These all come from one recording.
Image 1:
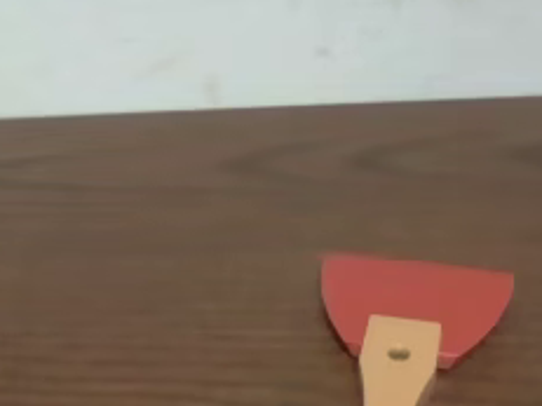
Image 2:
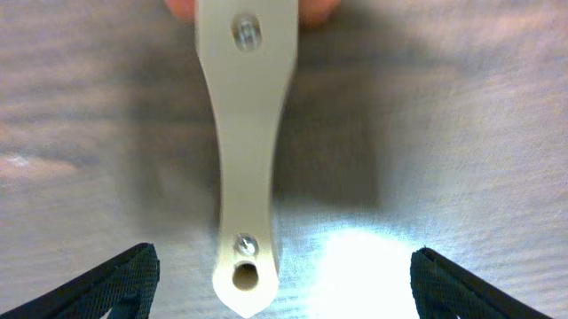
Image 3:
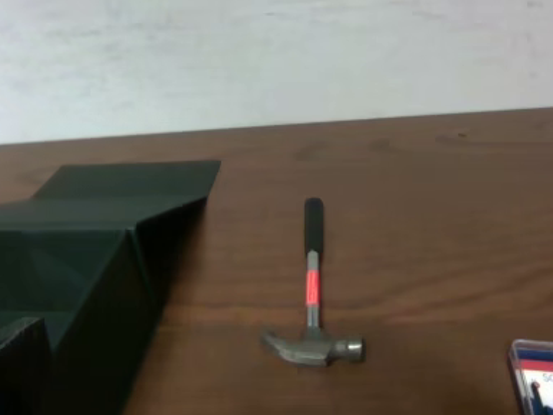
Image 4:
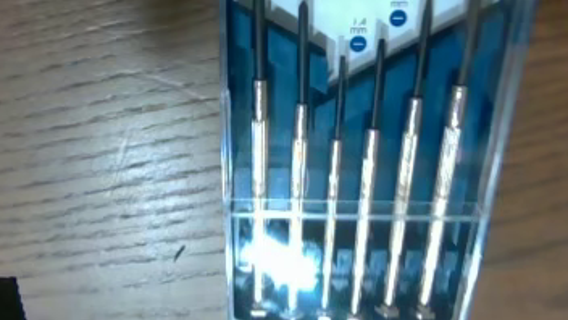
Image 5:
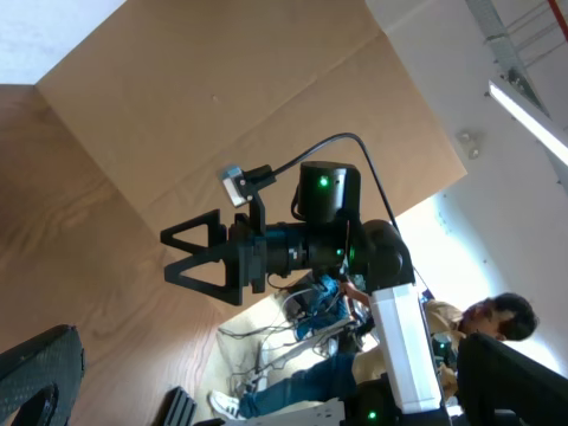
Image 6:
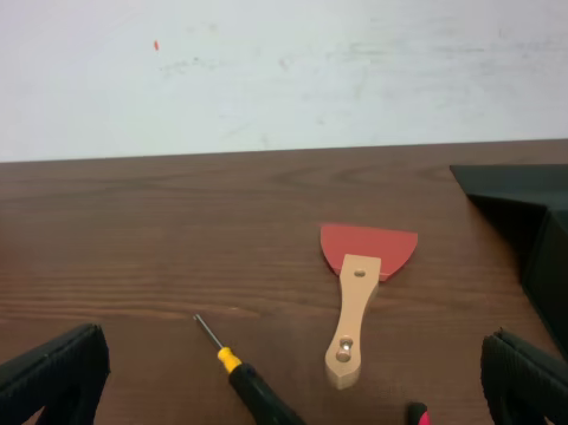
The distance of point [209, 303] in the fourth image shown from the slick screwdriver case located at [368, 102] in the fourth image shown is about 9 cm.
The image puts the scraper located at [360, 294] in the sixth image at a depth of 31 cm.
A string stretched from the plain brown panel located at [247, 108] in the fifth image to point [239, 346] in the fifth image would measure 240 cm.
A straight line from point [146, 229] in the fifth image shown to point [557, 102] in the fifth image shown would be 338 cm long.
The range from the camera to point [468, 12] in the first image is 58 cm.
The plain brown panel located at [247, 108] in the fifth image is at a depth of 95 cm.
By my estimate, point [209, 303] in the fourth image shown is 18 cm from the camera.
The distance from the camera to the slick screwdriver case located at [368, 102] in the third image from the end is 14 cm.
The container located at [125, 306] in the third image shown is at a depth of 29 cm.
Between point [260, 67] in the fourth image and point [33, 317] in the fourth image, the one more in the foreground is point [260, 67] in the fourth image.
